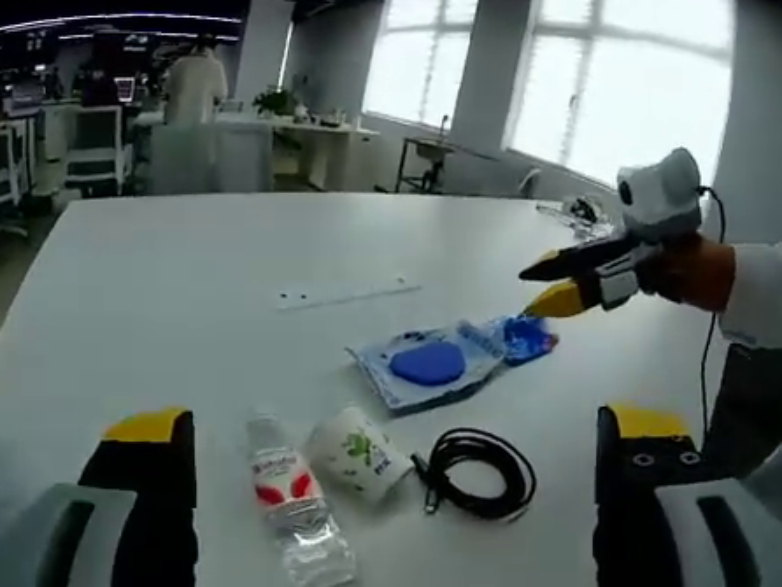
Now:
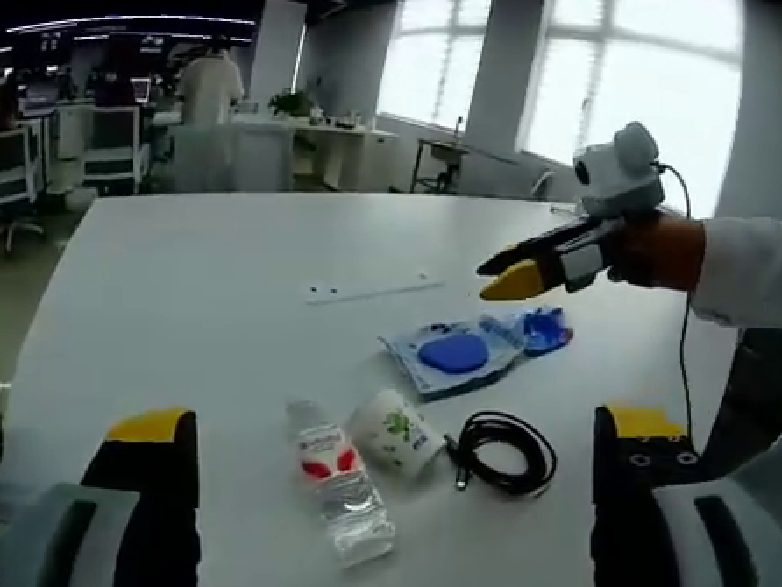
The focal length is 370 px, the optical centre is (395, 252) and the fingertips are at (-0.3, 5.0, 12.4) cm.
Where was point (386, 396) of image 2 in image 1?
[348, 415]
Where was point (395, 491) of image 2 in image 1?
[358, 515]
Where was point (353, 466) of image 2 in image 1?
[308, 493]
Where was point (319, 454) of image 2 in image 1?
[273, 479]
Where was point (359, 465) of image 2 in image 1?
[316, 491]
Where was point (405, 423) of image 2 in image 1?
[367, 445]
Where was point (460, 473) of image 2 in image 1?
[429, 496]
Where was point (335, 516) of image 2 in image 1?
[290, 543]
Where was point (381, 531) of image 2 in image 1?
[340, 561]
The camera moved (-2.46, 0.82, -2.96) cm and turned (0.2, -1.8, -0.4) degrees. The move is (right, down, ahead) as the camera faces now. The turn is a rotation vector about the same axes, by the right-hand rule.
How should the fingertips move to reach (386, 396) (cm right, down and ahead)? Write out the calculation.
Same point in image 1: (348, 415)
Lens distortion: too large to triangulate
Depth by eye ≈ 33.3 cm
Right of the camera ≈ -0.9 cm
Down from the camera ≈ 13.8 cm
From the fingertips = (right, down, depth) - fingertips = (-0.9, 13.8, 33.3) - (-0.3, 5.0, 12.4) = (-0.6, 8.8, 20.9) cm
Between the fingers? no
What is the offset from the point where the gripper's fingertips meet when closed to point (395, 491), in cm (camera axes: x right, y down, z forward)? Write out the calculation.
Same point in image 1: (358, 515)
Lens distortion: too large to triangulate
Depth by eye ≈ 29.4 cm
Right of the camera ≈ -0.1 cm
Down from the camera ≈ 22.4 cm
From the fingertips = (right, down, depth) - fingertips = (-0.1, 22.4, 29.4) - (-0.3, 5.0, 12.4) = (0.2, 17.4, 17.0) cm
Between the fingers? no
